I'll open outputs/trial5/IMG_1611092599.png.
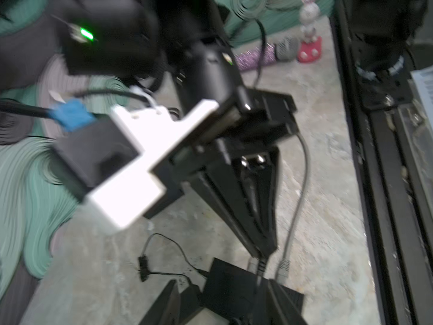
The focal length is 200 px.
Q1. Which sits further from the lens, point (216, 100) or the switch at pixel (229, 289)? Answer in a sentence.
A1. I think the switch at pixel (229, 289).

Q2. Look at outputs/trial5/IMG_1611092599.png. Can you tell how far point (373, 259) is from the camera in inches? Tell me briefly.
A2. Somewhere near 10.3 inches.

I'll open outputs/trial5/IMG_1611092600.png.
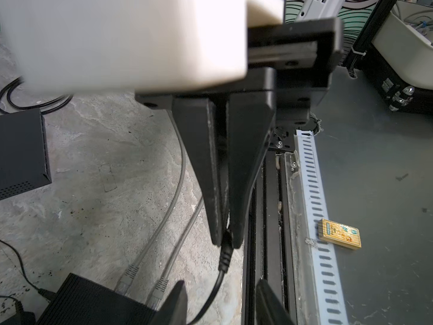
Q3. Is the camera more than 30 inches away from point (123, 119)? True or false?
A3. False

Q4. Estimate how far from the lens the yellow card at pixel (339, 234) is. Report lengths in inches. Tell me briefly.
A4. Depth: 12.1 inches.

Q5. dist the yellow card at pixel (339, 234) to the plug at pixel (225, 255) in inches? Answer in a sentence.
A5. They're about 10.9 inches apart.

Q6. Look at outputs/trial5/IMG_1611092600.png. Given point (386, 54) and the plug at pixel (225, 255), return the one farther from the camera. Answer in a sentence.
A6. It's point (386, 54).

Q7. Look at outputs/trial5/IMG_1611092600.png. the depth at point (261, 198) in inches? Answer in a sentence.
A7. Its depth is about 14.1 inches.

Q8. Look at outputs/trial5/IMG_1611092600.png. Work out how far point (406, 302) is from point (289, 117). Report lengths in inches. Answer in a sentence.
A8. The distance is about 13.5 inches.

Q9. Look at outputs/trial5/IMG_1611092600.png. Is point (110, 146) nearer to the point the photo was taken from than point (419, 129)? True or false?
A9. True

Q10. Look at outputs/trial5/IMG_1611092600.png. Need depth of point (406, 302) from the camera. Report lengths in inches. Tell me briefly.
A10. Roughly 10.7 inches from the viewpoint.

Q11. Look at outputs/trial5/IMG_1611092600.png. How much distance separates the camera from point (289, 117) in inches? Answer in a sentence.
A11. The camera is 5.1 inches from point (289, 117).

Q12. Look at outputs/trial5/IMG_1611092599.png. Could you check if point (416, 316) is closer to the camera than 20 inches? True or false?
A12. True

